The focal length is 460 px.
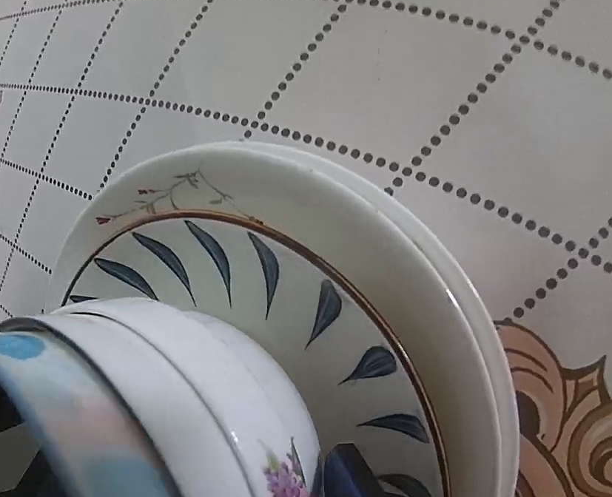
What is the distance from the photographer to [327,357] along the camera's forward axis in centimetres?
13.5

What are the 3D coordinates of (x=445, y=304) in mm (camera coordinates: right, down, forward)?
(32, 11, 100)

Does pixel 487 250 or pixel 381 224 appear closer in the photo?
pixel 381 224

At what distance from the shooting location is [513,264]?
13.1 cm

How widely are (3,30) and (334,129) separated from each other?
10.95 inches

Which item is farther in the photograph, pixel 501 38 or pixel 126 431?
pixel 501 38

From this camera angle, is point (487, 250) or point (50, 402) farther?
point (487, 250)

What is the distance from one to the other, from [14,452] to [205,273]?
0.087 meters

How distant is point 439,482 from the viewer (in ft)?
0.331

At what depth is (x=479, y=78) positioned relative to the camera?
0.429 feet

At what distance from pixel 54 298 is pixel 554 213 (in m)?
0.190

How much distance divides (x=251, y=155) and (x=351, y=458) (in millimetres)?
83

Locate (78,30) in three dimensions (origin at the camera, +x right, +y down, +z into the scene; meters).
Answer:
(-0.118, -0.131, 0.217)

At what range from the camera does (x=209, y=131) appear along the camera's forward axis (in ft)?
0.592

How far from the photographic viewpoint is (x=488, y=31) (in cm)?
12.7

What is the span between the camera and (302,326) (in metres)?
0.138

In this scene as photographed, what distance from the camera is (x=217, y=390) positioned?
87mm

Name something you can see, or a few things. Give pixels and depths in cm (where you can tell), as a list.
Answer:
- purple flower [290, 495]
- plates [349, 244]: 11.0 cm
